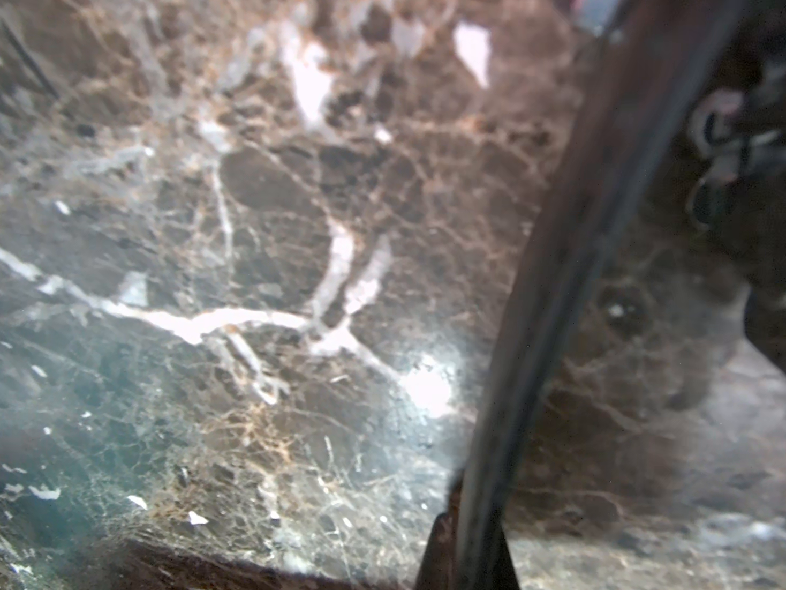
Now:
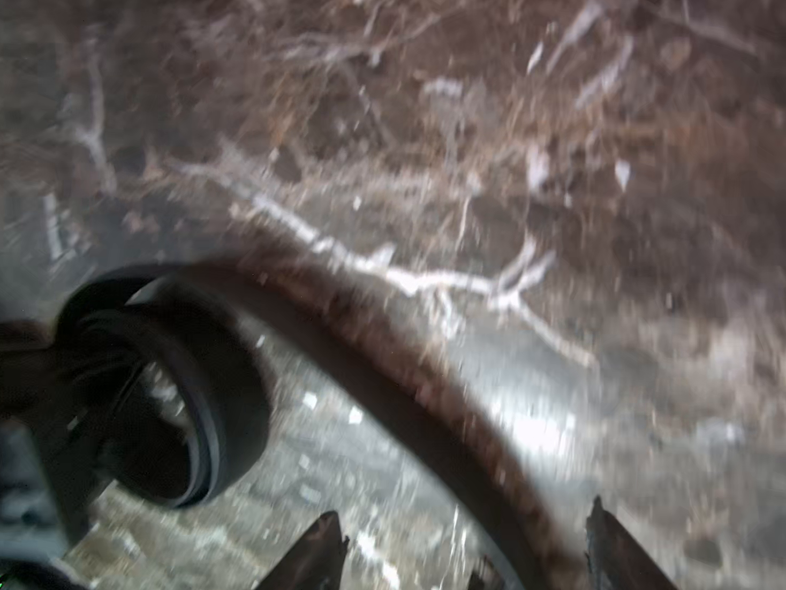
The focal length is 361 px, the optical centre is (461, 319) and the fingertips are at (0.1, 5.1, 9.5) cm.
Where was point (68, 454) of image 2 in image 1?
out of view
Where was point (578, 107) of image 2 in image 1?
out of view
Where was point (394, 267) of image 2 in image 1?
[156, 309]
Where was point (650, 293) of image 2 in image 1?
[578, 298]
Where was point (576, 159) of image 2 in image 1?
[376, 40]
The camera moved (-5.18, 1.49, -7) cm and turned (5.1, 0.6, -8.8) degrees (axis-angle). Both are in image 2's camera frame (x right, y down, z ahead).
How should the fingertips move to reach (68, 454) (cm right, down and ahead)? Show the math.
Match in image 1: out of view, so can't triangulate
Estimated depth: about 15.2 cm
Right of the camera: about -16.7 cm
Down from the camera: about 5.3 cm
From the fingertips = (right, down, depth) - fingertips = (-16.7, 5.3, 15.2) - (0.1, 5.1, 9.5) = (-16.8, 0.2, 5.7) cm
Between the fingers? no
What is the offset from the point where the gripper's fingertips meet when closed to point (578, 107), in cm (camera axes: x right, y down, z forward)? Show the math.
Match in image 1: out of view, so can't triangulate
Estimated depth: about 13.1 cm
Right of the camera: about 4.3 cm
Down from the camera: about -7.2 cm
From the fingertips = (right, down, depth) - fingertips = (4.3, -7.2, 13.1) - (0.1, 5.1, 9.5) = (4.2, -12.3, 3.6) cm
Between the fingers? no
